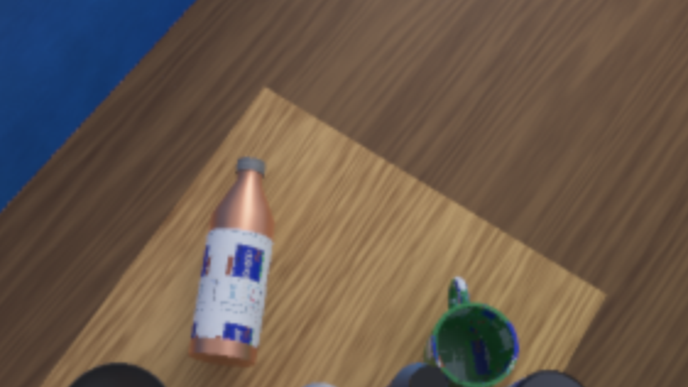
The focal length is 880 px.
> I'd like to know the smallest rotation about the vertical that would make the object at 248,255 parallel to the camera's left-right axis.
roughly 84 degrees
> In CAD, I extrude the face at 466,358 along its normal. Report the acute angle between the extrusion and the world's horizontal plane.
roughly 90 degrees
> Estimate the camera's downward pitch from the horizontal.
roughly 70 degrees
